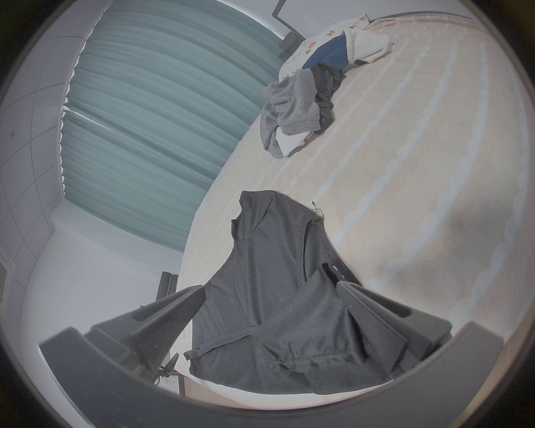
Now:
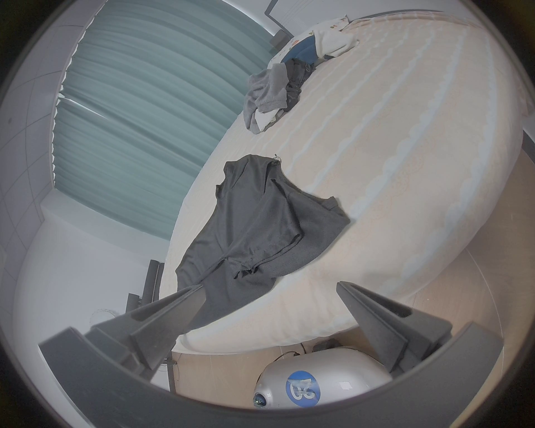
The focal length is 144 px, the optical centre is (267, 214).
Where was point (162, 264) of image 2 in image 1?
[175, 277]
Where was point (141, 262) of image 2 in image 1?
[154, 273]
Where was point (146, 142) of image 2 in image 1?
[155, 155]
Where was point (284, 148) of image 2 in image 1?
[325, 194]
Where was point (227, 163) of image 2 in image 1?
[244, 193]
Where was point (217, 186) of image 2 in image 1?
[233, 222]
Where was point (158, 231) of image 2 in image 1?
[170, 242]
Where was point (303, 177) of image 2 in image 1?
[365, 262]
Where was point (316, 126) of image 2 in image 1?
[377, 174]
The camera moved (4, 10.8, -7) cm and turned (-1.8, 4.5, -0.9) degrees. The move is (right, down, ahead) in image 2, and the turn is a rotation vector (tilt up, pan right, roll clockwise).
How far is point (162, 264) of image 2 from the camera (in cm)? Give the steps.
Same point in image 1: (175, 277)
Lens distortion: too large to triangulate
Depth ≈ 203.1 cm
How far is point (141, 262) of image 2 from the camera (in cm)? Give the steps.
Same point in image 1: (154, 273)
Lens distortion: too large to triangulate
Depth ≈ 184.0 cm
